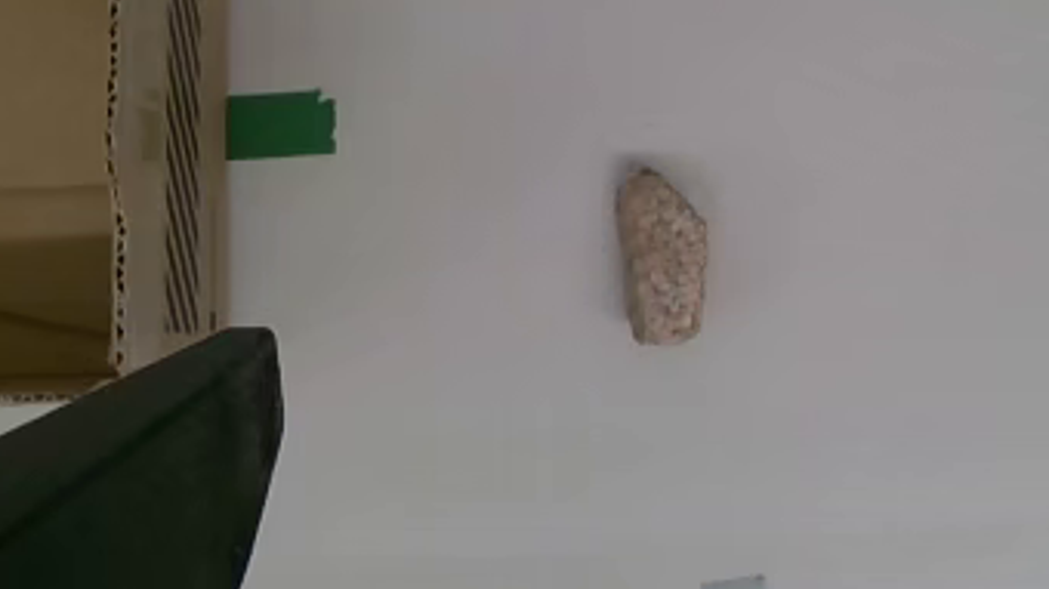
(1) What's the span of the rock along its longest direction?
Solution: 6.1 cm
(2) Let's figure out how wide the rock is.
Solution: 3.0 cm
